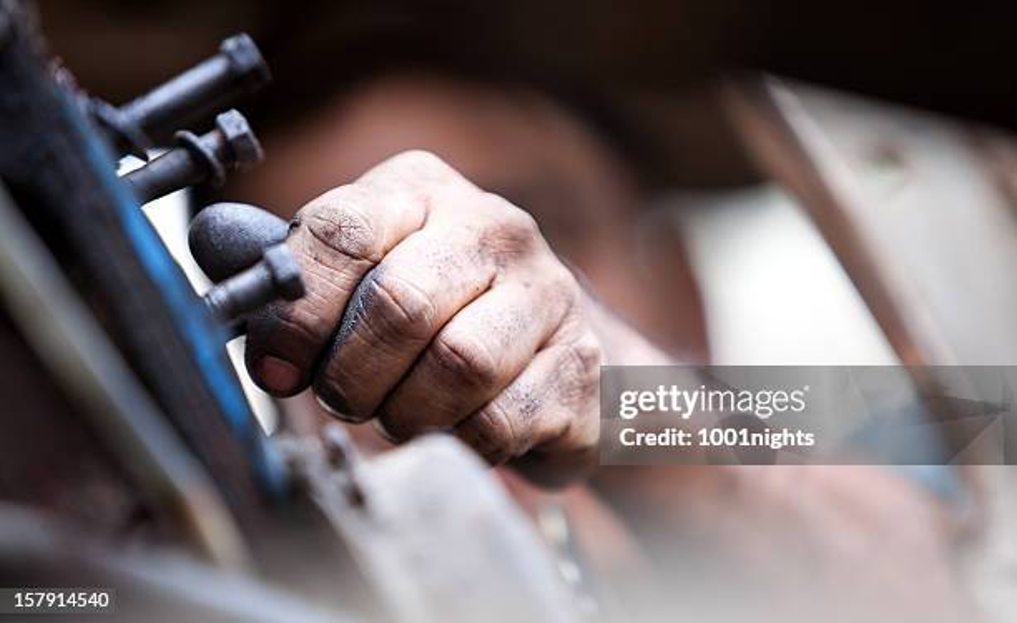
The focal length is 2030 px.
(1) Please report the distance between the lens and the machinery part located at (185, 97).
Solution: approximately 0.577 m
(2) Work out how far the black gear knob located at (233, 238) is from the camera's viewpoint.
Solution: approximately 0.558 m
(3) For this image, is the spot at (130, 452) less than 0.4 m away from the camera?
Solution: no
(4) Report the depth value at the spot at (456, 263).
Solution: approximately 0.615 m
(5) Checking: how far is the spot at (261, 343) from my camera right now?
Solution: approximately 0.580 m
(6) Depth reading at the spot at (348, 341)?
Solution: approximately 0.584 m
